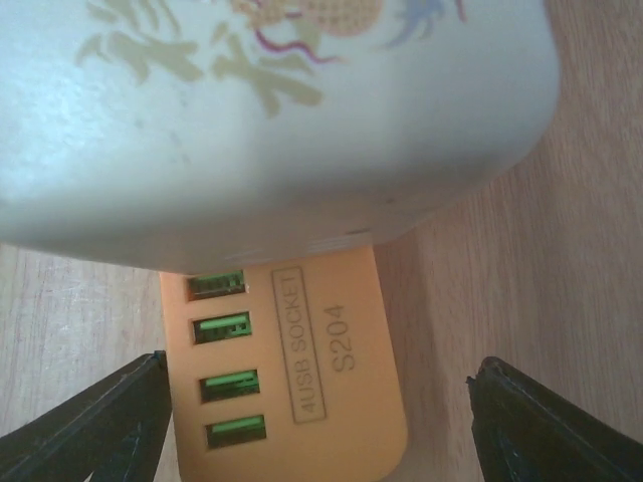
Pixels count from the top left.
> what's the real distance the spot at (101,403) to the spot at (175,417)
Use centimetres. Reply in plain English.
The spot at (101,403) and the spot at (175,417) are 1.7 cm apart.
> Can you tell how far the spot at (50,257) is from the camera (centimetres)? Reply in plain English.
From where the picture was taken, the spot at (50,257) is about 11.6 cm away.
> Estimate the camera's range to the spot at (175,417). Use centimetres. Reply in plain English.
Measured from the camera, the spot at (175,417) is 8.0 cm away.
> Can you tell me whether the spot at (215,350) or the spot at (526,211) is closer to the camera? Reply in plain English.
Between the spot at (215,350) and the spot at (526,211), the lens is nearest to the spot at (215,350).
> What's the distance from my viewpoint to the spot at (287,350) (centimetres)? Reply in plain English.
The spot at (287,350) appears at a camera distance of 8.5 cm.
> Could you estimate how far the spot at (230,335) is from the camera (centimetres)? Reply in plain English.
By my estimate, the spot at (230,335) is 8.6 cm from the camera.
